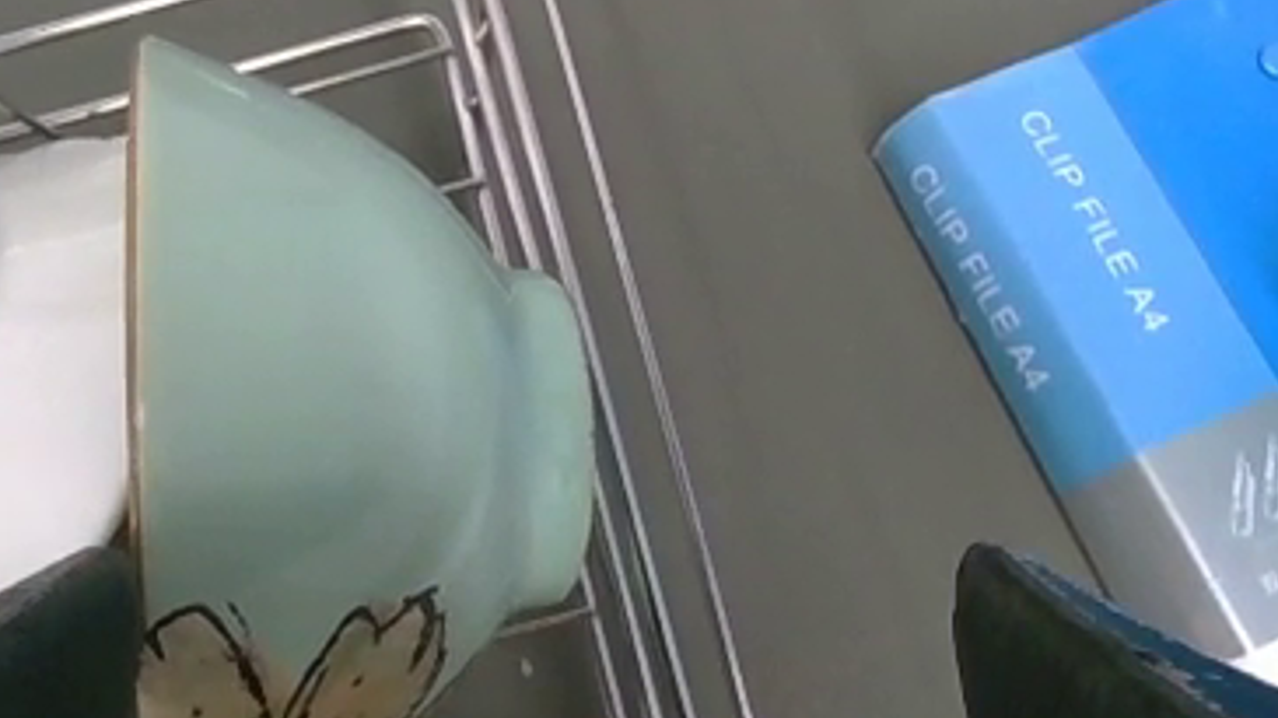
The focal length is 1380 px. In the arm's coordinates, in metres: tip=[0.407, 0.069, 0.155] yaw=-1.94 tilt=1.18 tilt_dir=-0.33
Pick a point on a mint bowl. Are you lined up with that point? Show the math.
Mint bowl: at (351, 418)
Going straight down, the gripper lands at: (616, 687)
Offset right in the image ≈ -0.021 m
Offset up in the image ≈ 0.018 m
Image right, in the arm's axes = (cos(yaw), sin(yaw)) = (cos(-1.94), sin(-1.94)) = (-0.361, -0.933)
Image up, in the arm's axes = (-sin(yaw), cos(yaw)) = (0.933, -0.361)
Move = offset right · image right + offset up · image up = -0.021 · (-0.361, -0.933) + 0.018 · (0.933, -0.361) = (0.024, 0.013) m
Goal = tip + move = (0.407, 0.069) + (0.024, 0.013) = (0.431, 0.082) m
Length of the move = √(0.024² + 0.013²) = 0.027 m
Lined up (within 0.02 m)? 0.027 ≥ 0.02, so no
